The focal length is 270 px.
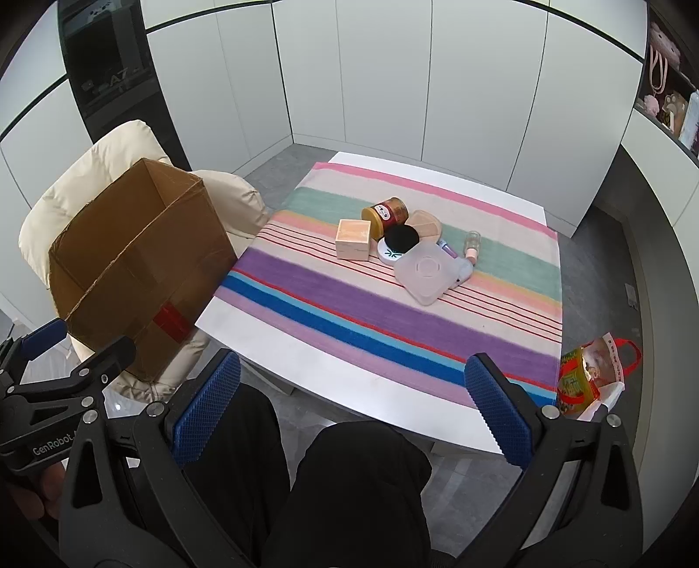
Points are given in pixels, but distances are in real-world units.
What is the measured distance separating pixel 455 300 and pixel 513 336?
0.357 ft

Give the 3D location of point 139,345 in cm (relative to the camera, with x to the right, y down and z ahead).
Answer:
(-33.0, 10.9, 31.5)

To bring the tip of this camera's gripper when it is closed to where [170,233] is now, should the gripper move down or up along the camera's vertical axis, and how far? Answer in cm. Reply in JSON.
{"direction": "up", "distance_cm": 9.5}

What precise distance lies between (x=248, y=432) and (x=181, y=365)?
234 millimetres

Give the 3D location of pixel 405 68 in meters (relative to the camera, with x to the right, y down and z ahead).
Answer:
(0.250, -0.940, 0.940)

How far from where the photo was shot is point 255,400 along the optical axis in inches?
12.21

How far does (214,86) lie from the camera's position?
0.95 m

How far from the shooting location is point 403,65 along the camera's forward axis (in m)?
0.93

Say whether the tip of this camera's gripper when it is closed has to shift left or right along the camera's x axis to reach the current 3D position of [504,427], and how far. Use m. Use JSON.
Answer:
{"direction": "right", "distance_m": 0.050}

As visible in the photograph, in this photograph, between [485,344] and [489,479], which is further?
[489,479]

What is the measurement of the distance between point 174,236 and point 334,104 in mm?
1329

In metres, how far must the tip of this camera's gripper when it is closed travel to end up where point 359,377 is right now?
0.22

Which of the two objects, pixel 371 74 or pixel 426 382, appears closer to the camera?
pixel 426 382

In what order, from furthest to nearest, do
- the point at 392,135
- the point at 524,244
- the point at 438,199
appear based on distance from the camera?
1. the point at 392,135
2. the point at 438,199
3. the point at 524,244

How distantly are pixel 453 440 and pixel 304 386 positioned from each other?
20.3cm

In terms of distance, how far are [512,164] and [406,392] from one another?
118.2 cm

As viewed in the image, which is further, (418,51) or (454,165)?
(454,165)

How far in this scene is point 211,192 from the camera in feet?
1.69

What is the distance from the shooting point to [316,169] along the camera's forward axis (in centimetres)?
61.4

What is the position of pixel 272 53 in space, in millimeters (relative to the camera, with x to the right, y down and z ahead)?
(-448, -1279, 1108)

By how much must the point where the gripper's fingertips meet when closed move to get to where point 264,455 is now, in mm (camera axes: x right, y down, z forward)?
(-106, 183, 132)

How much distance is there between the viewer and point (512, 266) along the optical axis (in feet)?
1.37

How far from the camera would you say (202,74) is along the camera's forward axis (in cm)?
85.6

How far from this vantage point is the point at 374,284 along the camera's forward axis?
41.1 centimetres

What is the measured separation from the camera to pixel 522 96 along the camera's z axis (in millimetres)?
749

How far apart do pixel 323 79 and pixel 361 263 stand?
129.6cm

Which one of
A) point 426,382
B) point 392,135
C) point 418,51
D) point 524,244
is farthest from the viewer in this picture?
point 392,135
